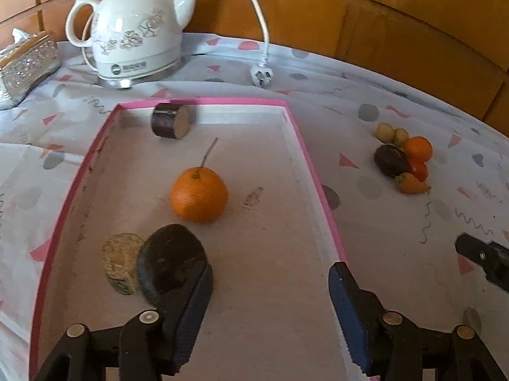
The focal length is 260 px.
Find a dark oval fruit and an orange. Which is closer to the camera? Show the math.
Dark oval fruit: at (170, 261), depth ≈ 13.1 cm
Orange: at (198, 194), depth ≈ 16.8 cm
Compare the depths: 13.1 < 16.8
Closer: dark oval fruit
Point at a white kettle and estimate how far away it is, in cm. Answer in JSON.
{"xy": [136, 28], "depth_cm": 26.4}
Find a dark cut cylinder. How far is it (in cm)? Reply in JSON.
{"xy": [170, 119], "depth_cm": 22.3}
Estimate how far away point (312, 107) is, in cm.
31.4
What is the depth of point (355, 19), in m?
0.37
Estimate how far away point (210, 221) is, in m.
0.19
